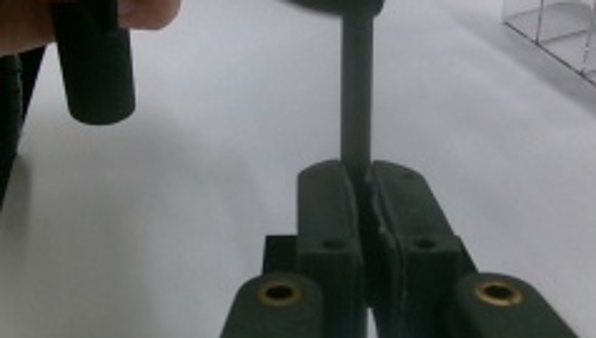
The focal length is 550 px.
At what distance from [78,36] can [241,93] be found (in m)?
0.14

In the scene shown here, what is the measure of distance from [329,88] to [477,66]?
3.36 inches

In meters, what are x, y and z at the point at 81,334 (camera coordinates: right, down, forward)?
(-0.080, 0.061, 0.202)

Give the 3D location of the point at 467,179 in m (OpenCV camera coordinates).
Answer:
(0.074, 0.004, 0.237)

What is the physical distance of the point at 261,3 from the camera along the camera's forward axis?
17.06 inches

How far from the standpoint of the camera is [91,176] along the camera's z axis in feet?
0.92

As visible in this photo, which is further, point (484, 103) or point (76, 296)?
point (484, 103)

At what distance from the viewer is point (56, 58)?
0.41 m

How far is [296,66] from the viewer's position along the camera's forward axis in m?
0.34

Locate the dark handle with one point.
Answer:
(354,88)

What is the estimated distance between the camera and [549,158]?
24.0 cm

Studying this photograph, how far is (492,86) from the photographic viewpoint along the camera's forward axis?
0.958 feet

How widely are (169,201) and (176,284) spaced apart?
0.05m

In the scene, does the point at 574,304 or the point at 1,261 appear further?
the point at 1,261

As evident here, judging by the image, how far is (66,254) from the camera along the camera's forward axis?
0.784 feet

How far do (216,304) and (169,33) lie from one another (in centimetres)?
26.7

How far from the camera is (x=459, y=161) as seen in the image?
0.810 ft

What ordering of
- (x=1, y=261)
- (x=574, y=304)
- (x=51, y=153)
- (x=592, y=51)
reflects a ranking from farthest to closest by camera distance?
(x=51, y=153)
(x=592, y=51)
(x=1, y=261)
(x=574, y=304)
